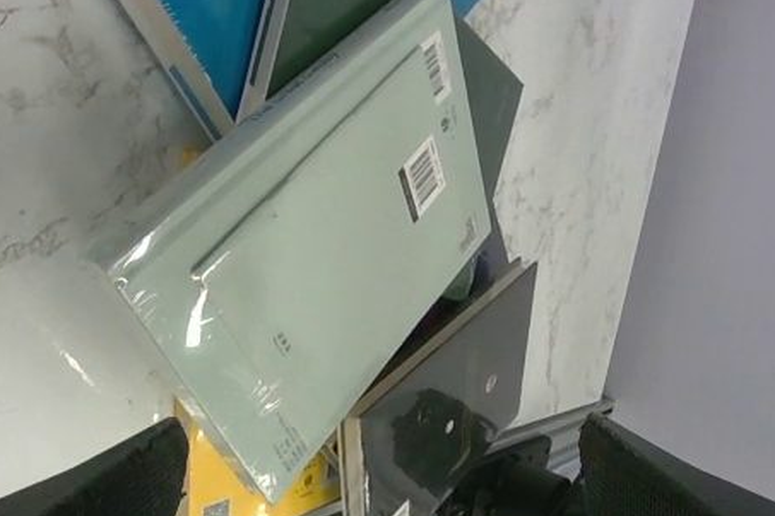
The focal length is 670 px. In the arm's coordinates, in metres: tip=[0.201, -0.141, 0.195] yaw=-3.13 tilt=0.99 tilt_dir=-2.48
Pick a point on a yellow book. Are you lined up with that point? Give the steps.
Yellow book: at (221, 515)
Going straight down, the gripper lands at: (8, 290)
Offset right in the picture ≈ 0.082 m
Offset up in the picture ≈ -0.143 m
Picture right, in the arm's axes = (cos(yaw), sin(yaw)) = (cos(-3.13), sin(-3.13)) = (-1.000, -0.012)
Picture up, in the arm's axes = (-sin(yaw), cos(yaw)) = (0.012, -1.000)
Move = offset right * picture right + offset up * picture up = 0.082 * (-1.000, -0.012) + (-0.143) * (0.012, -1.000) = (-0.084, 0.142) m
Target = tip + move = (0.201, -0.141) + (-0.084, 0.142) = (0.117, 0.001) m
Length of the move = sqrt((-0.084)^2 + 0.142^2) = 0.165 m
Lined up (within 0.02 m)? 0.165 >= 0.02, so no
